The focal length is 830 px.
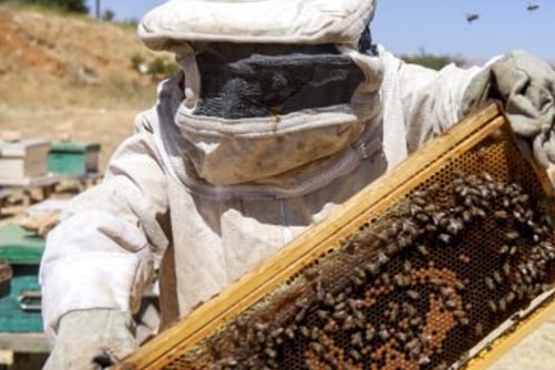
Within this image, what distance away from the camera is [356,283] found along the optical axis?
6.27 feet

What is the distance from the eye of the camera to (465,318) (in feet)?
6.42

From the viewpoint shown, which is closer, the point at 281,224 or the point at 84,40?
the point at 281,224

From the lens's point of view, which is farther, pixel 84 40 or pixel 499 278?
pixel 84 40

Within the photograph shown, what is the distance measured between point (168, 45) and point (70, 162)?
1264cm

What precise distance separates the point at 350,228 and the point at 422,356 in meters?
0.35

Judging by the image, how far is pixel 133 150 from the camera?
7.34 ft

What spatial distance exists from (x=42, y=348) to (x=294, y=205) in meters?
4.52

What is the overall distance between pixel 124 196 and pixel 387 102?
0.74m

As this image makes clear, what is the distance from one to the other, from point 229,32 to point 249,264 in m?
0.61

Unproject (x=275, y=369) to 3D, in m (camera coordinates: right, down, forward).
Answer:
(0.00, 0.41, 1.85)

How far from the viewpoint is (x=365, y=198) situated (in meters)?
1.85

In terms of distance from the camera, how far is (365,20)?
6.41ft

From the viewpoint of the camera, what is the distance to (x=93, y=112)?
23.8 meters

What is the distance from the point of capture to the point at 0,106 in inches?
1021

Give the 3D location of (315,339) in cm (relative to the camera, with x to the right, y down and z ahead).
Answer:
(9, 36, 190)

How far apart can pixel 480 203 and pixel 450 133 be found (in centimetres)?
19

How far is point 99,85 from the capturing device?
34.2 metres

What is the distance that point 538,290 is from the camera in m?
2.03

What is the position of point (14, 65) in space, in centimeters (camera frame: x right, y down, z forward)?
(-992, -449, 3198)

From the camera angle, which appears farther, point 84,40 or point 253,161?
point 84,40
